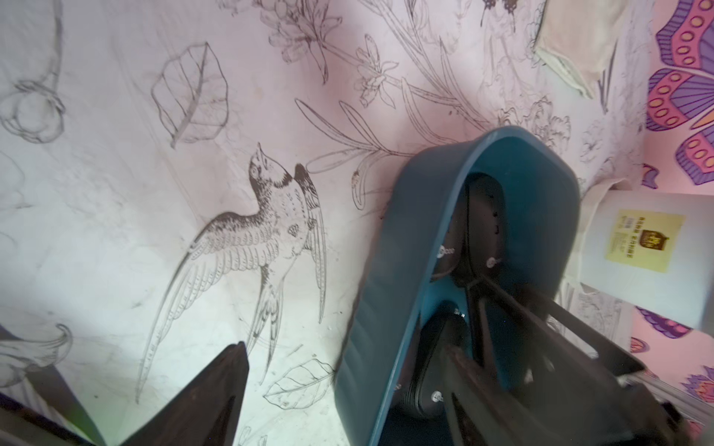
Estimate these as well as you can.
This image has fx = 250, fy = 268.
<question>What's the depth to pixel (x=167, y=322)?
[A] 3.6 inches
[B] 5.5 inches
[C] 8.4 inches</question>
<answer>B</answer>
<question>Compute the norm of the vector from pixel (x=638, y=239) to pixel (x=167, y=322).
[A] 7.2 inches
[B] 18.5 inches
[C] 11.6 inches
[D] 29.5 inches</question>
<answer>B</answer>
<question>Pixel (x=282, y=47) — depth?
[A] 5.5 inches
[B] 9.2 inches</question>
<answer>A</answer>
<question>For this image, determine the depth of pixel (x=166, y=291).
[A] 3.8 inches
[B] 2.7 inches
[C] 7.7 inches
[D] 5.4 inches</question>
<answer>D</answer>
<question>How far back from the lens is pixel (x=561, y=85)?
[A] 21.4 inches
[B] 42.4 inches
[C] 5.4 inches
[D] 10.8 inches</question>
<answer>D</answer>
